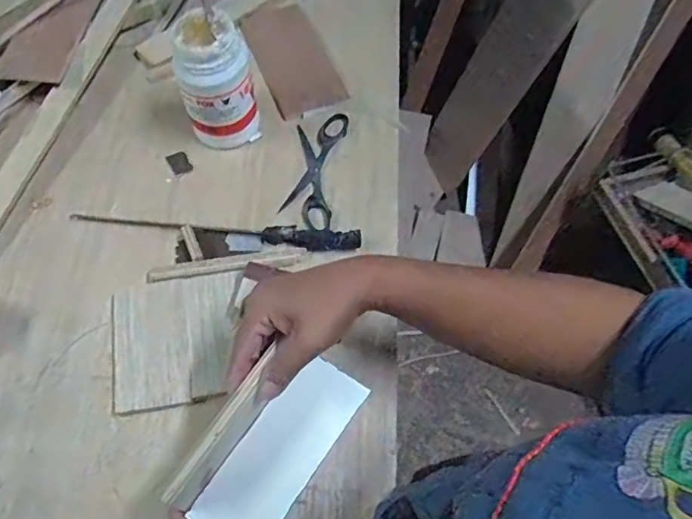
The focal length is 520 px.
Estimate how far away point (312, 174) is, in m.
0.59
